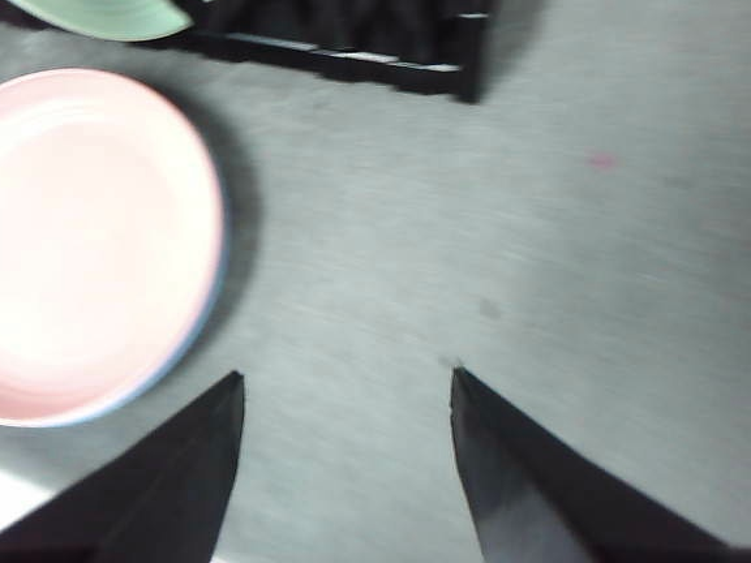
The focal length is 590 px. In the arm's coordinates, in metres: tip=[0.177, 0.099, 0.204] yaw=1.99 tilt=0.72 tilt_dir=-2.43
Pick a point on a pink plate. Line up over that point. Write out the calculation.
Pink plate: at (71, 205)
Going straight down, the gripper lands at: (434, 418)
Offset right in the picture ≈ -0.208 m
Offset up in the picture ≈ 0.122 m
Picture right, in the arm's axes = (cos(yaw), sin(yaw)) = (cos(1.99), sin(1.99)) = (-0.407, 0.913)
Picture up, in the arm's axes = (-sin(yaw), cos(yaw)) = (-0.913, -0.407)
Move = offset right × picture right + offset up × picture up = -0.208 × (-0.407, 0.913) + 0.122 × (-0.913, -0.407) = (-0.027, -0.240) m
Target = tip + move = (0.177, 0.099) + (-0.027, -0.240) = (0.150, -0.141) m
Length of the move = √((-0.027)² + (-0.240)²) = 0.242 m
Lined up to begin with (within 0.02 m)? 0.242 ≥ 0.02, so no
